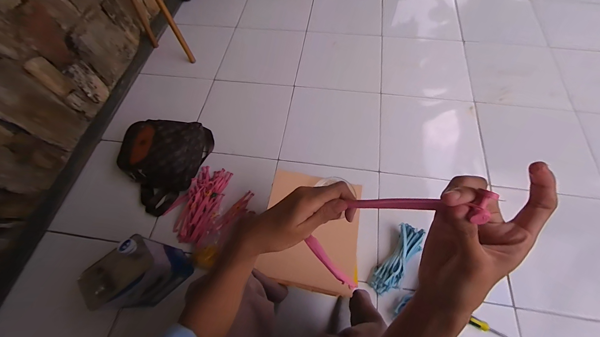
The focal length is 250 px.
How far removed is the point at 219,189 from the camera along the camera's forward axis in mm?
900

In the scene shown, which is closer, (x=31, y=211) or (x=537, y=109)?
(x=31, y=211)

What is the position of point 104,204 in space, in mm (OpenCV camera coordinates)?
(-773, 143, 1002)

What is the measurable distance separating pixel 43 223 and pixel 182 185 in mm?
463

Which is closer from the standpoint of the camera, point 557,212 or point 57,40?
point 57,40

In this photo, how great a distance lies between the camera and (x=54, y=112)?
903mm

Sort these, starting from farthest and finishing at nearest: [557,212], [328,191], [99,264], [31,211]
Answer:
[557,212] > [31,211] > [99,264] > [328,191]

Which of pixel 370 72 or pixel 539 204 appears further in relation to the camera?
pixel 370 72

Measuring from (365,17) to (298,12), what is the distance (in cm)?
35.4

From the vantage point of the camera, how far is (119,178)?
1.03m

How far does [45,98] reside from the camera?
863 mm

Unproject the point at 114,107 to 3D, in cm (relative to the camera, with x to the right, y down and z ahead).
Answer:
(-78.9, -25.7, 107.3)

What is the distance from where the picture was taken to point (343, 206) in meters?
0.26

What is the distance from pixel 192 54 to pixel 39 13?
0.52 m

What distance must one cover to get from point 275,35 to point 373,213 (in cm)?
101.0

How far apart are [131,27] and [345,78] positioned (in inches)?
39.34

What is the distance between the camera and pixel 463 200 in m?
0.18

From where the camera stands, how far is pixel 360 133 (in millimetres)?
1142

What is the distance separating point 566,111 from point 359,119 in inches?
30.84

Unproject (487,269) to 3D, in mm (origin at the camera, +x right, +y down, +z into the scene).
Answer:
(141, 76, 191)

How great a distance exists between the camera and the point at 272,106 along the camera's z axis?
111.4 cm

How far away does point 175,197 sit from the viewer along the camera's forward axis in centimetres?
90.8

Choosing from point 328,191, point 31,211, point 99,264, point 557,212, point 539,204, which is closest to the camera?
point 539,204
